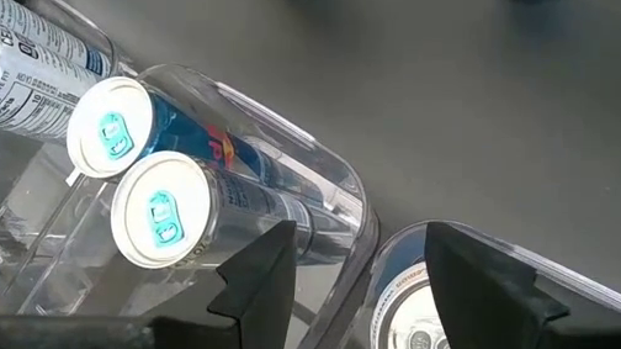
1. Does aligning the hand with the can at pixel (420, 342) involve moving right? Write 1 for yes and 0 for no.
1
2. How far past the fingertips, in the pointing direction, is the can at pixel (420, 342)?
1.6 centimeters
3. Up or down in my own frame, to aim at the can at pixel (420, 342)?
Down
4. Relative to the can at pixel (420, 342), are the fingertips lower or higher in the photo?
Higher
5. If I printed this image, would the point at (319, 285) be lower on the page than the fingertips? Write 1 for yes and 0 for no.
1
